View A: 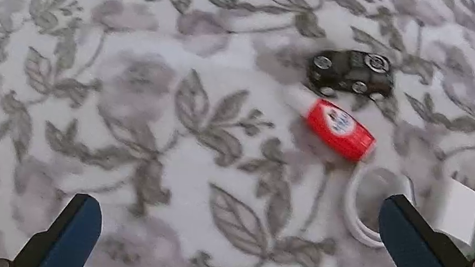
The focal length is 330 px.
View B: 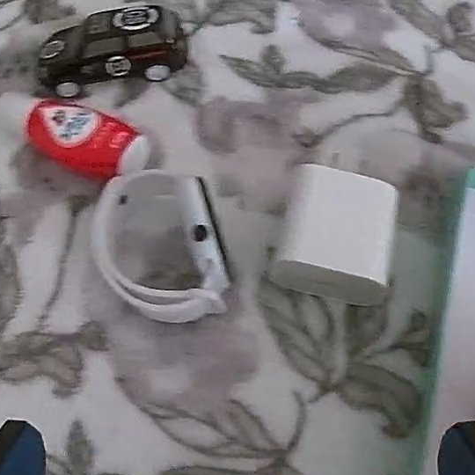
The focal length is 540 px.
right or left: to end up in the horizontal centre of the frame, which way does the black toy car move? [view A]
Left.
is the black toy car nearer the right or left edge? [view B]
Left.
